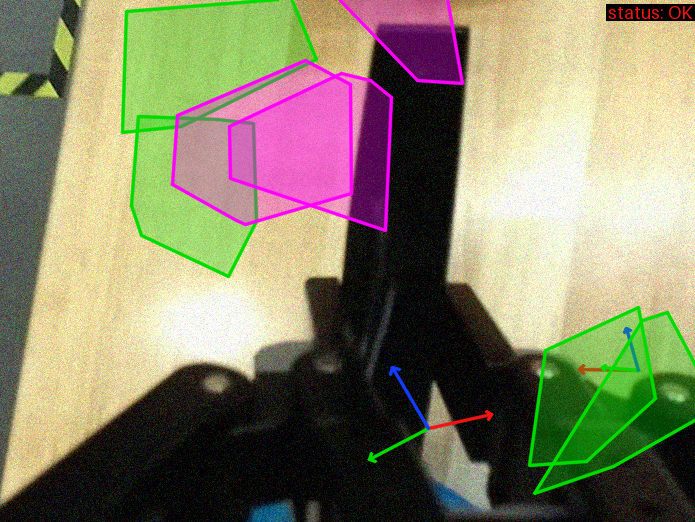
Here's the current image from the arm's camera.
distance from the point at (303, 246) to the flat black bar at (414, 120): 127 mm
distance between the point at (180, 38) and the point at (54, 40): 1498 mm
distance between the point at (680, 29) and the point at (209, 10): 166 mm
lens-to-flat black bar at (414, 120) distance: 149 mm
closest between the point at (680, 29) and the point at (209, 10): the point at (680, 29)
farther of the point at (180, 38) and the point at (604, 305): the point at (180, 38)
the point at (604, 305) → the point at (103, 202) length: 192 mm
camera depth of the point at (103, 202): 301 mm
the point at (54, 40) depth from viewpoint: 1617 mm
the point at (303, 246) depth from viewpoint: 271 mm
